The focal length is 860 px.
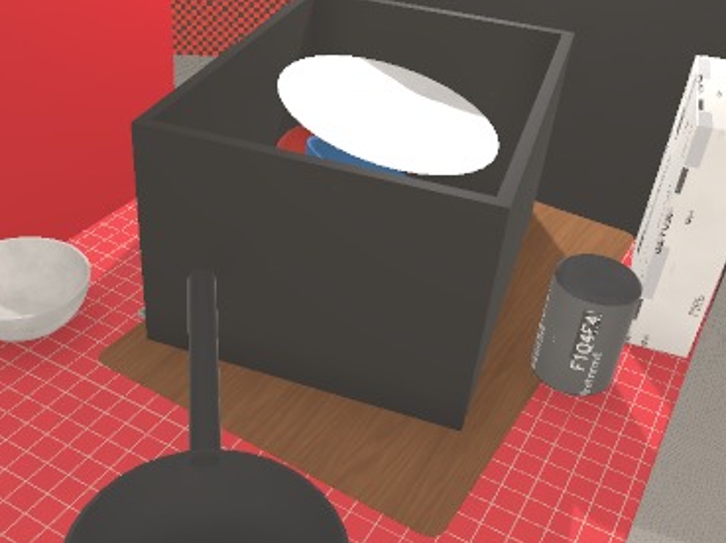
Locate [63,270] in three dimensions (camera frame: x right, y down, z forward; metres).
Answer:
(-0.291, -0.001, 0.823)

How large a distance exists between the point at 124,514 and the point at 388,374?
0.256m

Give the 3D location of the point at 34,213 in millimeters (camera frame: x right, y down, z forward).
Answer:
(-419, -74, 1078)

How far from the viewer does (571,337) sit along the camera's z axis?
2.448 feet

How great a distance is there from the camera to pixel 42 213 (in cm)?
109.1

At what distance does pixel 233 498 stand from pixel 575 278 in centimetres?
34.5

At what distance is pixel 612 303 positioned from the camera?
0.720 metres

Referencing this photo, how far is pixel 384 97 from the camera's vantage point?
0.923 meters

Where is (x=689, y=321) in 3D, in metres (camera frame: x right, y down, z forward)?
(0.305, 0.047, 0.821)

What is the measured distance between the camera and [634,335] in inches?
33.32

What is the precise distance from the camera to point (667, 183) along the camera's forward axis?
0.823m

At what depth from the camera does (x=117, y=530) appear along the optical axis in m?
0.552

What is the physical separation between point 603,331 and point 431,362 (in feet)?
0.498

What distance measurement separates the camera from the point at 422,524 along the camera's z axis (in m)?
0.647

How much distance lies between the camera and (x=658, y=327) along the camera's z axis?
83.4 cm
